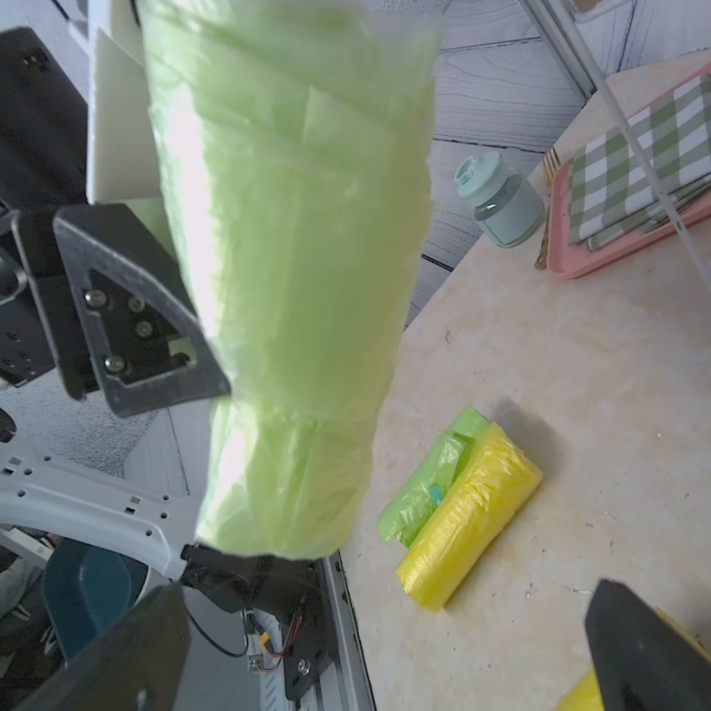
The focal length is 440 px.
the yellow roll located at (498,479) overall length: 5in
farther item, the gold fork located at (550,156) vs the green-white checkered cloth located at (699,131): The gold fork
distance from the gold fork located at (550,156) to the green-white checkered cloth located at (699,131): 8in
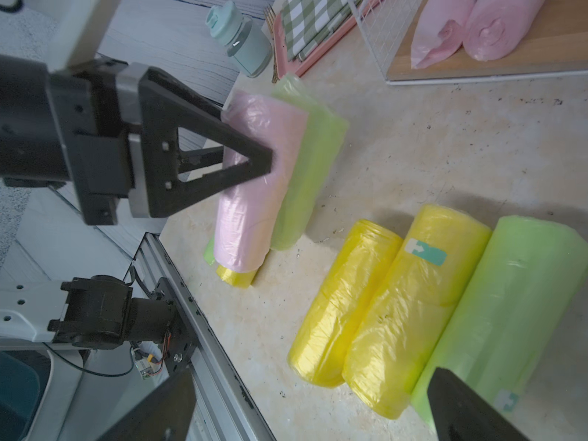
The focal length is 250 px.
farther item, the green-white checkered cloth located at (307,15) vs the green roll located at (537,261): The green-white checkered cloth
distance from the separate pink roll located at (268,120) to the green-white checkered cloth located at (307,15): 16in
